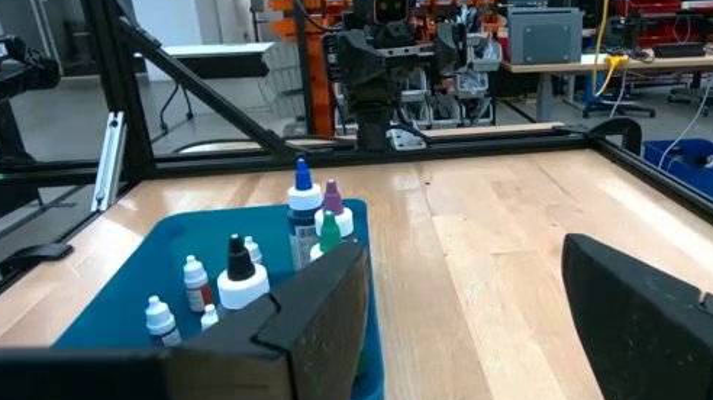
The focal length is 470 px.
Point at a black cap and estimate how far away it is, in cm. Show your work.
Location: (241, 270)
Opposite edges: (241, 239), (241, 280)
Size in pixels = 280 - 239 = 41 px
Physical size ~ 2.3 cm
Depth = focal length * physical size / size in pixels = 470 * 2.3 / 41 = 26.4 cm
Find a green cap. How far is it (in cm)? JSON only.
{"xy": [331, 232], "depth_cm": 29.3}
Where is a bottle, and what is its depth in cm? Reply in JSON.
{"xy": [161, 321], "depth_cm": 33.0}
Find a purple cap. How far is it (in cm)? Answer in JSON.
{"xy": [331, 196], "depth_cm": 33.6}
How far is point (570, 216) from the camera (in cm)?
55.1
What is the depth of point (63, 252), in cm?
50.0
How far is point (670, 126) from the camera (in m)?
3.329
